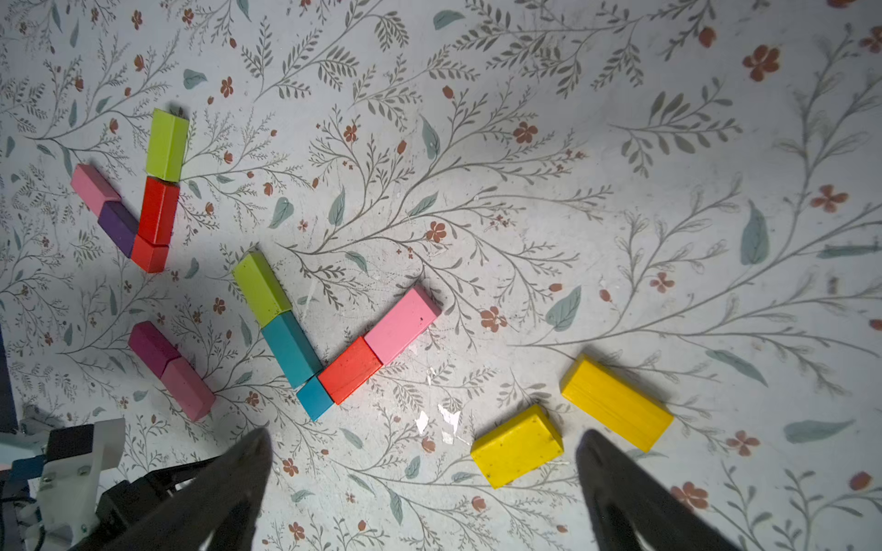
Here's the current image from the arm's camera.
### how to center the jaws on the yellow block seen at [517, 446]? left or right, up or down, how much
(in meters)
0.064 right, 0.117 down

### how much further forward from the fingertips to the yellow block seen at [517, 446]
(in meters) Number only.
0.083

